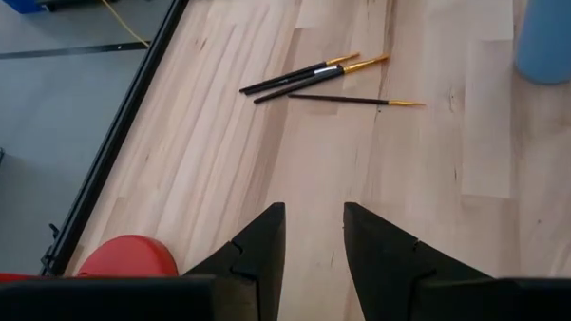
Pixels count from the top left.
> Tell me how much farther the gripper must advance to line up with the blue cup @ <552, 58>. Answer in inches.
About 7.6 inches along the axis.
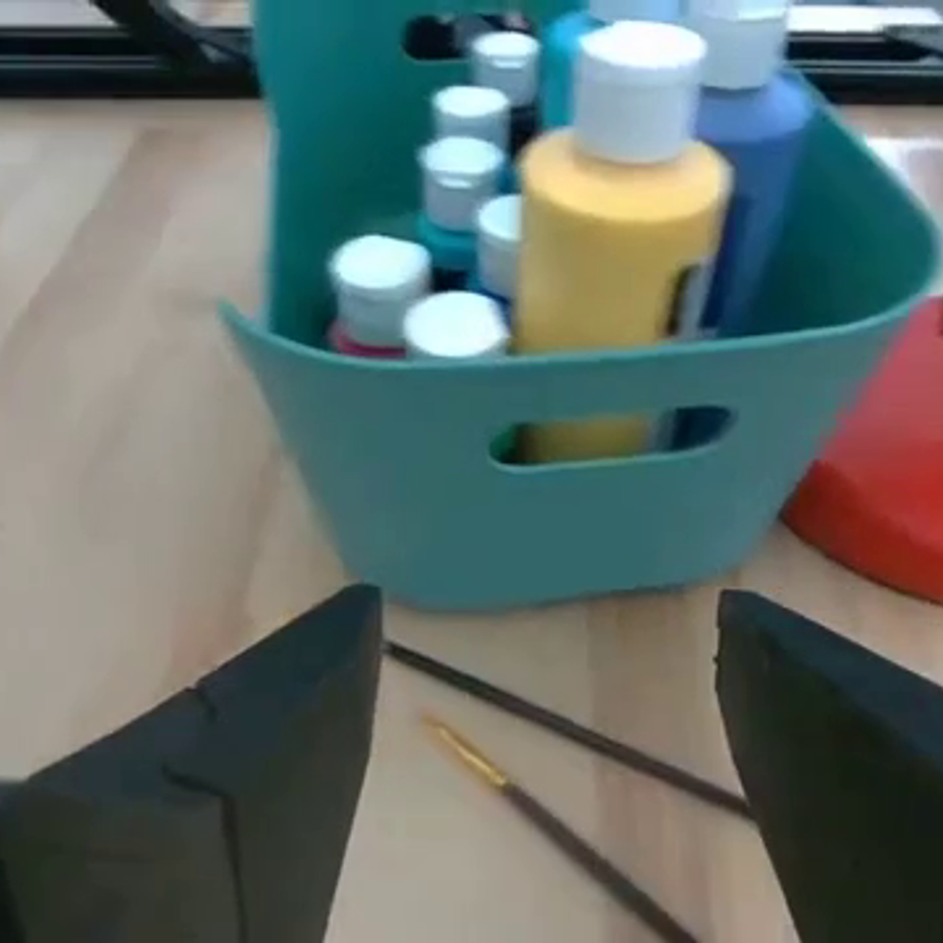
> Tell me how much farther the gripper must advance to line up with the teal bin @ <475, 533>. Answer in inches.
About 4.6 inches along the axis.
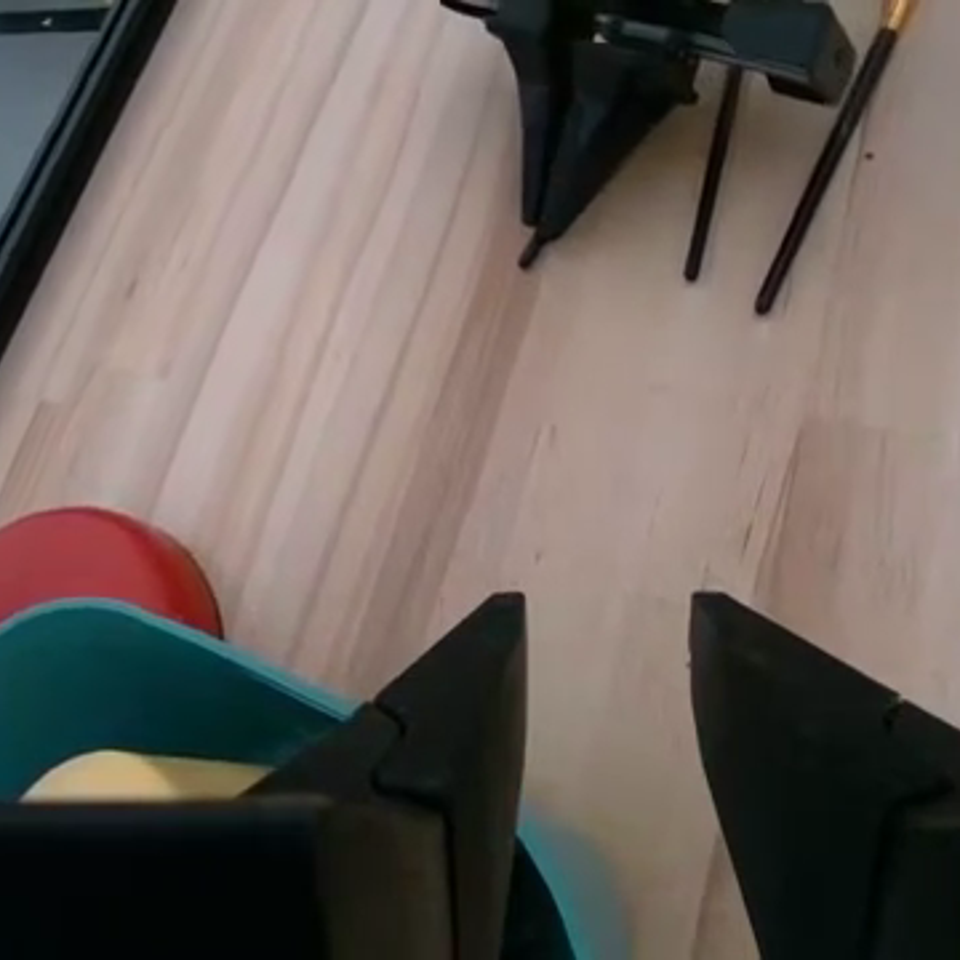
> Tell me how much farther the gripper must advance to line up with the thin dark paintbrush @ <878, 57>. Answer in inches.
About 10.8 inches along the axis.
